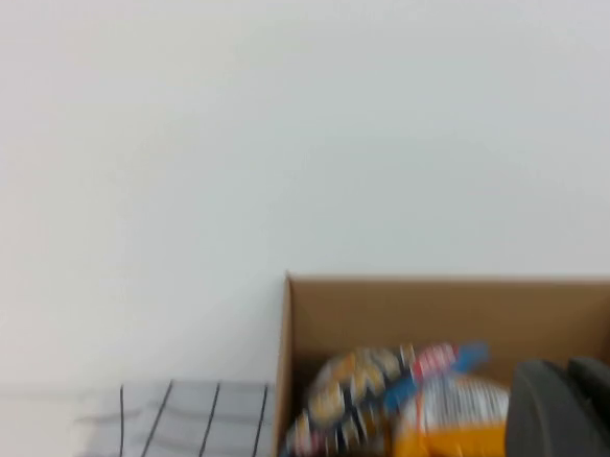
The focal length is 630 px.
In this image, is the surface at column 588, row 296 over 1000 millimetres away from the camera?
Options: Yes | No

No

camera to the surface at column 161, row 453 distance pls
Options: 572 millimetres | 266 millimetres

572 millimetres

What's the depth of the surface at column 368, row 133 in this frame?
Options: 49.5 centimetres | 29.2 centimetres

49.5 centimetres

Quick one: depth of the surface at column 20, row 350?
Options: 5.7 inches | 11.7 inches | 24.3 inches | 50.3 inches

24.3 inches

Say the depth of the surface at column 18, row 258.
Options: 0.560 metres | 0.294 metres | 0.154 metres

0.560 metres

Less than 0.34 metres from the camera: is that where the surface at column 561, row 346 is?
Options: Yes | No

No

